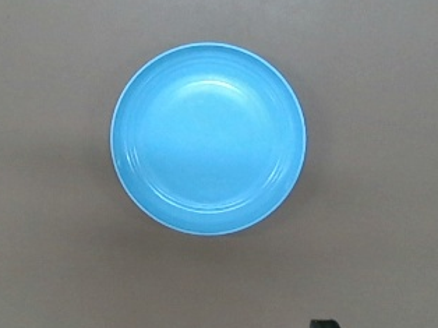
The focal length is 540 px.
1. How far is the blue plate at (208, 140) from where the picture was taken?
Roughly 56.4 centimetres from the viewpoint.
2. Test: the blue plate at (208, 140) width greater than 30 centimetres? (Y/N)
N
